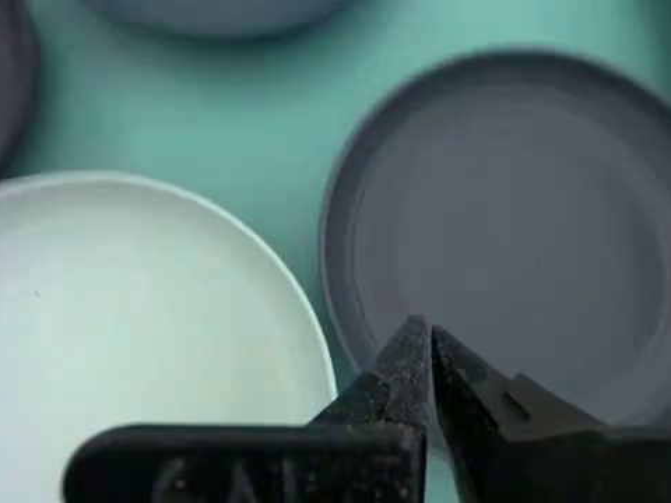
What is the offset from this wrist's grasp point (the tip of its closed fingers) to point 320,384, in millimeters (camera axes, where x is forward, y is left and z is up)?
(58, 26, -29)

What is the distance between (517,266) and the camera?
0.673 feet

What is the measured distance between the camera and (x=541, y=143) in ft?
0.717

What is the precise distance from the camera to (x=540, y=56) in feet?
0.684

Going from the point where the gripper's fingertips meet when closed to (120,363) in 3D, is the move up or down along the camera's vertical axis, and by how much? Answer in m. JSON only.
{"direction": "down", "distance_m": 0.027}

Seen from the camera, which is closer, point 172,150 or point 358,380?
point 358,380

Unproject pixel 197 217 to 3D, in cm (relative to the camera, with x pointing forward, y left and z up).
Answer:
(18.7, 5.4, 1.4)

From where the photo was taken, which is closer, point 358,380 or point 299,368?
point 358,380

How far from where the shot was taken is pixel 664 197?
0.694ft

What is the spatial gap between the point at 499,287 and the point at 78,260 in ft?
0.602

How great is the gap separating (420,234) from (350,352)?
65 mm

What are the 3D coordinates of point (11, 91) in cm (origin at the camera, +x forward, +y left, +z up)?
(21.9, 14.5, 7.2)

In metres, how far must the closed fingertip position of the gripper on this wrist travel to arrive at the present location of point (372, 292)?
0.096

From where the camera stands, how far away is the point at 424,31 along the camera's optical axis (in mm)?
233

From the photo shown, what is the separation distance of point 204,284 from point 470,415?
14.8cm

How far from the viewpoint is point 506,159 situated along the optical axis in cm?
21.7

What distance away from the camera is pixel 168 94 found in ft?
0.739

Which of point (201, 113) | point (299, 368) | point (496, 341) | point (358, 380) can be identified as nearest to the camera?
point (358, 380)

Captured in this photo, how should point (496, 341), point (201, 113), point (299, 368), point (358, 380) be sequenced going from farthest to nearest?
point (201, 113) → point (496, 341) → point (299, 368) → point (358, 380)

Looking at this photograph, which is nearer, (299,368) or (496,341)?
(299,368)

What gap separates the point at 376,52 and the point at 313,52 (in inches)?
1.25

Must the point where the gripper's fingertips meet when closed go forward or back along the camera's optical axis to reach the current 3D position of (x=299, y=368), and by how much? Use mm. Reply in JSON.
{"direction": "forward", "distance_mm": 65}

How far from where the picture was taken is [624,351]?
0.641 ft

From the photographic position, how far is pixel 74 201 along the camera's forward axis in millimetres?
195

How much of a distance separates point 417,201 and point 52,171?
0.166 meters

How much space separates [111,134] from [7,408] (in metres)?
0.122

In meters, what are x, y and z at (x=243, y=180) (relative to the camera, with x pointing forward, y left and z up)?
(0.215, 0.042, 0.033)
